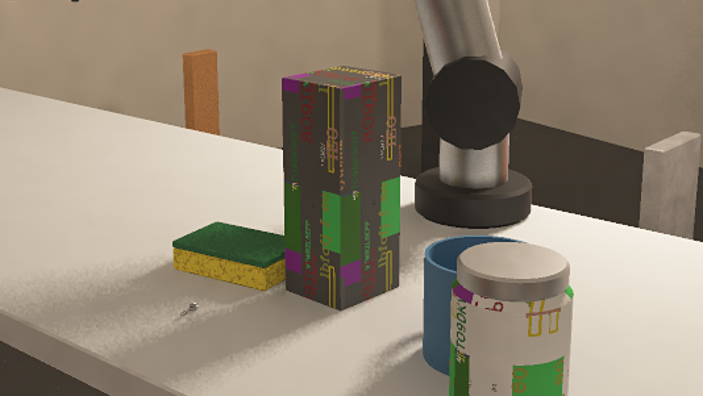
- Camera distance of the jar at (511, 338), in cm?
- It's roughly 66.2 cm from the lens.
- Camera distance of point (300, 161), in cm?
- It's roughly 86.6 cm from the lens.
- Camera distance of the sponge at (232, 255), in cm?
- It's roughly 91.9 cm from the lens.
